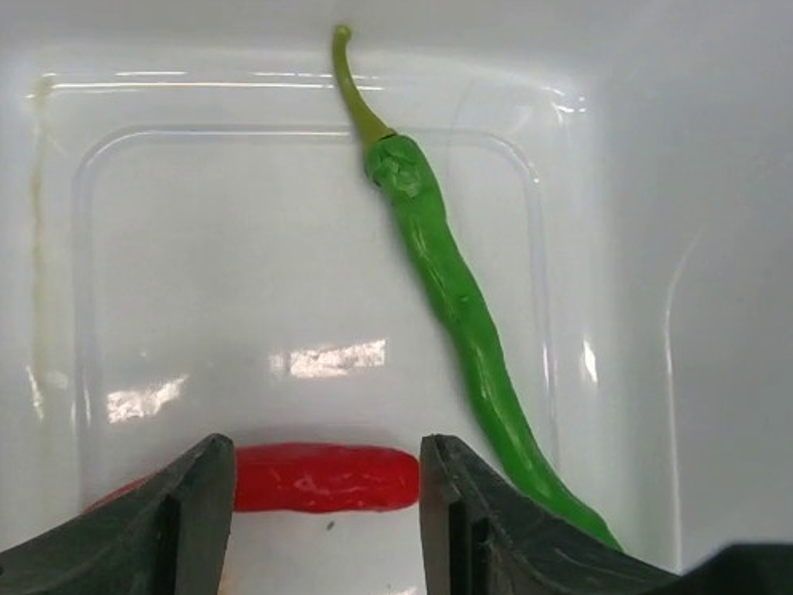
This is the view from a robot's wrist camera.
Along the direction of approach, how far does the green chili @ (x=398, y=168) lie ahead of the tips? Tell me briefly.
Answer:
About 6.2 in along the axis.
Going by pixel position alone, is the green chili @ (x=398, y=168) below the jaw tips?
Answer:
No.
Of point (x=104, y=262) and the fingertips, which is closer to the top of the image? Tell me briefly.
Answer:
Point (x=104, y=262) is closer to the top edge than the fingertips.
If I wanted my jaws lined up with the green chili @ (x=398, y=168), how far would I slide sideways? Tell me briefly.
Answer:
Roughly 1.0 in to the right for the green chili @ (x=398, y=168).
